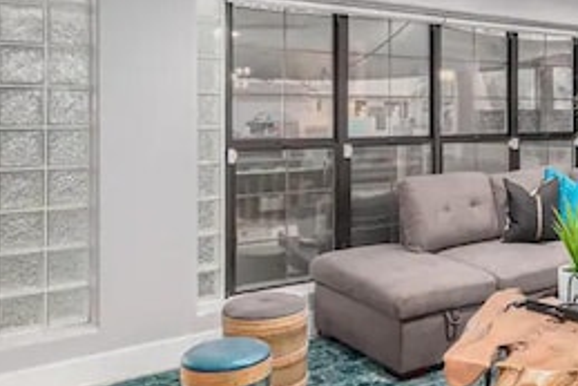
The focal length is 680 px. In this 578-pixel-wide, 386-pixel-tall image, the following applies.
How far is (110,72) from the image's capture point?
12.8ft

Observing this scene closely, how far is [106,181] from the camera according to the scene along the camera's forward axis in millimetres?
3937

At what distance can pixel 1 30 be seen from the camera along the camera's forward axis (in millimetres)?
3760

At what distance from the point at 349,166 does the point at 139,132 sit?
4.63ft

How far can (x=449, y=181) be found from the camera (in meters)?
4.49

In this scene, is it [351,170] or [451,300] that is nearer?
[451,300]

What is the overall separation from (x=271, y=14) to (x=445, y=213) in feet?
5.58

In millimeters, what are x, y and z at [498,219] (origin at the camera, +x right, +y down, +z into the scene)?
(1441, 191, 4562)

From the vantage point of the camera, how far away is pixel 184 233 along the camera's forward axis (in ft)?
13.6

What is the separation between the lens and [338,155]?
15.3 ft

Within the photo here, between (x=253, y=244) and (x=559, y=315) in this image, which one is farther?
(x=253, y=244)

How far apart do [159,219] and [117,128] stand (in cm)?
55

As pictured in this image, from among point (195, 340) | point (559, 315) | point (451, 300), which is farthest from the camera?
point (195, 340)

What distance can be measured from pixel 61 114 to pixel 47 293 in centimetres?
93

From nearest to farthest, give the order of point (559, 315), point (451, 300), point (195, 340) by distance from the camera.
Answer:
1. point (559, 315)
2. point (451, 300)
3. point (195, 340)

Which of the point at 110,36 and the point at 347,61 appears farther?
the point at 347,61

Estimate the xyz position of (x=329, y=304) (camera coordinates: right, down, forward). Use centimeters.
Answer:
(27, 65, 422)

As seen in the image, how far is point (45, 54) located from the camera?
386 cm

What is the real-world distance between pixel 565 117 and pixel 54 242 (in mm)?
4020

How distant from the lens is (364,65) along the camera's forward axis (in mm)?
4734

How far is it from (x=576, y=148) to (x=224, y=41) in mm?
3265

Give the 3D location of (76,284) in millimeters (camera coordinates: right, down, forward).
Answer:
(-1066, 457, 4046)

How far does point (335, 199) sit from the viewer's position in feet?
15.4
